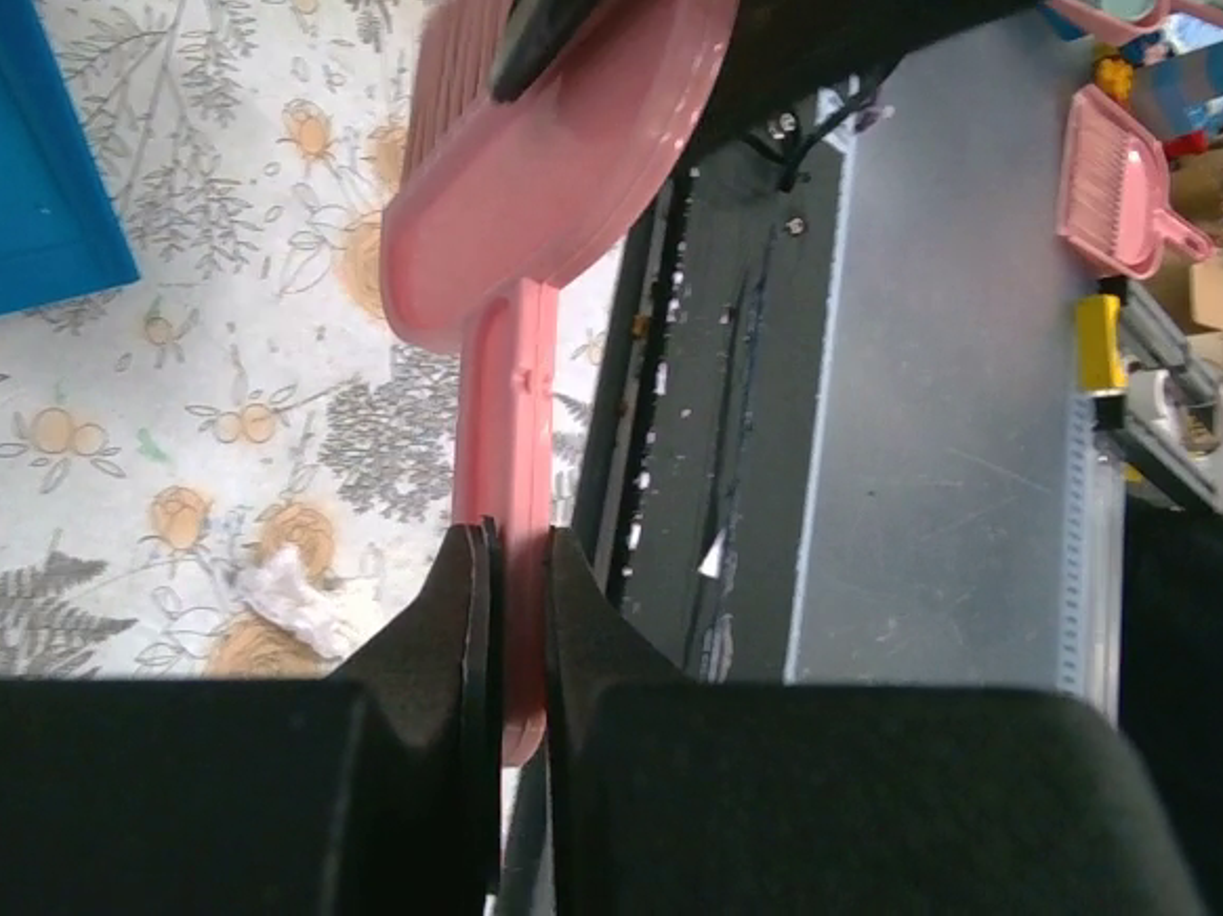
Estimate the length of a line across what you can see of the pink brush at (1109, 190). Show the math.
Actual span ~ 15.5 cm
Opposite edges: (1069, 117), (1153, 270)
Span in the image = sqrt((1153 - 1069)**2 + (270 - 117)**2) = 175 px
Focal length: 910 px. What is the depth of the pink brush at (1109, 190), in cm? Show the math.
Distance from the camera = focal length * actual span / span in the image = 910 * 15.5 / 175 = 80.6 cm
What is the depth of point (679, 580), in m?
0.42
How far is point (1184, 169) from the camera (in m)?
2.90
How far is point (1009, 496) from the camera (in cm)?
64.0
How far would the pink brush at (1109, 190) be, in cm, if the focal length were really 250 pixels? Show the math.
Distance from the camera = focal length * actual span / span in the image = 250 * 15.5 / 175 = 22.1 cm
